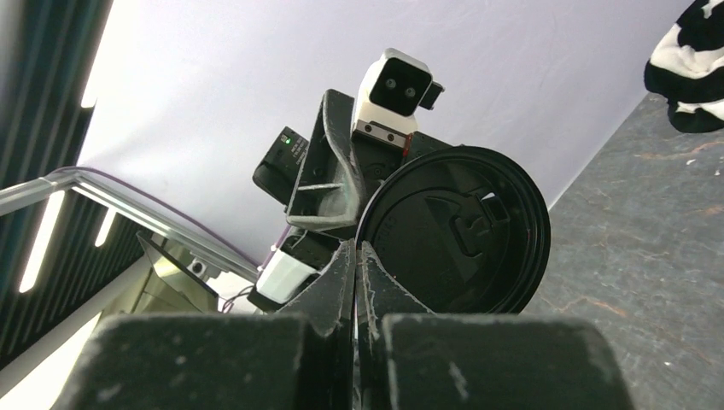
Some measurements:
Does the camera see the point at 401,90 at a greater distance than the lid at 457,231? (yes/no)
yes
In this picture, how far from the camera is the point at 42,57, in centimeters? A rough figure will do. Digits only.
220
What depth would a depth sensor at the camera report for the point at 414,26, in centimeters? A rough figure will do. Digits only.
71
Estimate the distance from the camera to the point at 706,193. Answer in centimeters. A rough figure will do. Digits only.
47
Estimate depth: the point at 67,337. Answer in centimeters. A rough figure will do. Digits only.
387
Check whether the distance from the camera to the point at 376,225 is below 7 cm. (yes/no)
no
